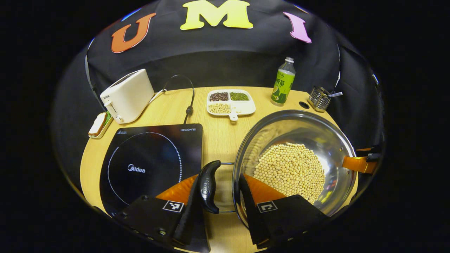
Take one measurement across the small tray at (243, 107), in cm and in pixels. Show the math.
Real size ≈ 15.6 cm
Edge pixels: (206, 105), (255, 105)
Size in pixels = 255 − 206 = 49 px
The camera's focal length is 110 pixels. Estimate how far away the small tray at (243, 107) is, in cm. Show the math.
Depth = focal length × real size ÷ size in pixels = 110 × 15.6 ÷ 49 = 35.0 cm
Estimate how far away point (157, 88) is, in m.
0.491
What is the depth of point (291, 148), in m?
0.198
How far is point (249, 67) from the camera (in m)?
0.470
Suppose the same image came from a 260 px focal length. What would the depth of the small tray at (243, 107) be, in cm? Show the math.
Depth = focal length × real size ÷ size in pixels = 260 × 15.6 ÷ 49 = 82.8 cm
